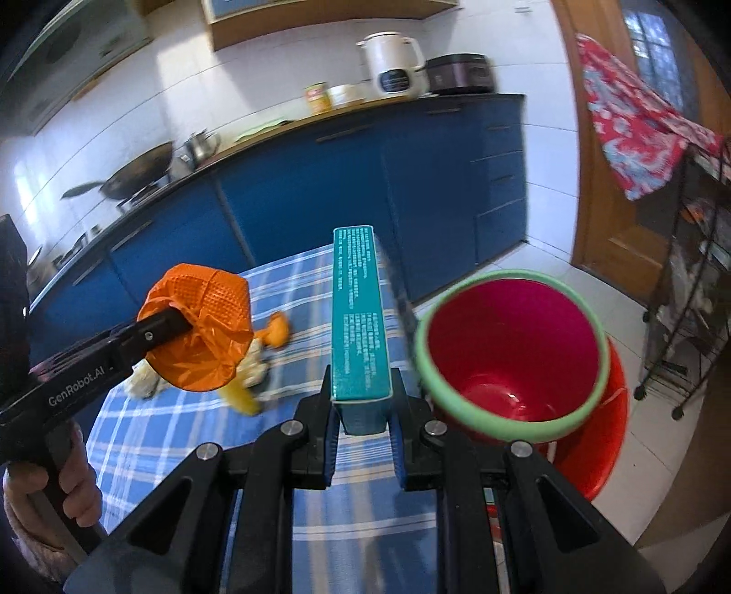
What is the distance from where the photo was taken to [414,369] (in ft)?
0.890

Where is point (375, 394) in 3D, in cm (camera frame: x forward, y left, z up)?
(8.3, -0.4, -2.8)

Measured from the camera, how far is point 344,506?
17.4 centimetres

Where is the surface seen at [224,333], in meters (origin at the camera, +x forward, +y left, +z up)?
(0.154, 0.084, -0.019)

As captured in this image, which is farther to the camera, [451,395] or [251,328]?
[451,395]

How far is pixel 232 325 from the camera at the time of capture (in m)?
0.155

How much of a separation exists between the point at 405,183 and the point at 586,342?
739mm

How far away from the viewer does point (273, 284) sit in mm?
472

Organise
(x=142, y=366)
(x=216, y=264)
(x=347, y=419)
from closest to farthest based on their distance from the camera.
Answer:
1. (x=347, y=419)
2. (x=142, y=366)
3. (x=216, y=264)

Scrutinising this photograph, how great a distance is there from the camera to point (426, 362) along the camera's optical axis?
0.911 ft

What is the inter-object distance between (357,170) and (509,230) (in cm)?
84.5

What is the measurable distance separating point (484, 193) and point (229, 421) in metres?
1.151

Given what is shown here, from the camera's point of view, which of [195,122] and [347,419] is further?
[195,122]

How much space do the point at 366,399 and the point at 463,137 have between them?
1.058 m

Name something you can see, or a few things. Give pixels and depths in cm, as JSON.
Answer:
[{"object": "box", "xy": [359, 315], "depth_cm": 10.1}]

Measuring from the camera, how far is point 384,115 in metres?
0.706

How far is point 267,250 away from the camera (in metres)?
0.764

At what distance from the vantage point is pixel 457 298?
0.372m
